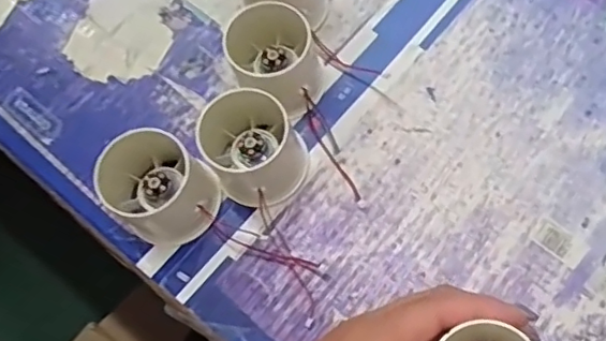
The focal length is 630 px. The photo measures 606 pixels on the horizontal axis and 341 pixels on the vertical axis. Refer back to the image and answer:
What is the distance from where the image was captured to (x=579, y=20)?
1.319ft

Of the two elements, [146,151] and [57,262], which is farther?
[57,262]

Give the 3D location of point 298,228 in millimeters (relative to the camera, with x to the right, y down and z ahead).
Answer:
(0, 35, 383)

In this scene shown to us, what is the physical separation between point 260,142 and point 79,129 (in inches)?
4.85

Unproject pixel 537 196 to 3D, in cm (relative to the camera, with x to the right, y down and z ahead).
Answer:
(14.4, 1.6, 37.0)

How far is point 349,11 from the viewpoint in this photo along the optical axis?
43.2cm

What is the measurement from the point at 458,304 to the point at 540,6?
229 mm

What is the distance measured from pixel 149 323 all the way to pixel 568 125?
2.173 feet

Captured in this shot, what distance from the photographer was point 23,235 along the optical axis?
3.986ft

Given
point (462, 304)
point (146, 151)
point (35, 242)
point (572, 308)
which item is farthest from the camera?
point (35, 242)

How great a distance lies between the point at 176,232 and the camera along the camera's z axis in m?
0.388

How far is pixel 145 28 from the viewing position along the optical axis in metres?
0.443

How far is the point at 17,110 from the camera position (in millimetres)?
436

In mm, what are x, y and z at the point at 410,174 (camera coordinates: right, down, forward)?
(68, 2, 385)

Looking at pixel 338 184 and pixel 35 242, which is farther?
pixel 35 242

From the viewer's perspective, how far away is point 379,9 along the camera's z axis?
0.431 m

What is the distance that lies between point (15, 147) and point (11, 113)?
2.3cm

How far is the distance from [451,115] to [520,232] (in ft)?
0.284

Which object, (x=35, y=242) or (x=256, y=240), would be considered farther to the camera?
(x=35, y=242)

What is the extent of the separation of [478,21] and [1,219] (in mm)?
1017

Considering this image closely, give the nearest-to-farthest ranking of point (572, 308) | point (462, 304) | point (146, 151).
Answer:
point (462, 304)
point (572, 308)
point (146, 151)

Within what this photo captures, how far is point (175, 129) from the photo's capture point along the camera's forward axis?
1.364 ft

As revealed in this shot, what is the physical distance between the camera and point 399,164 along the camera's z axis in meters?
0.389
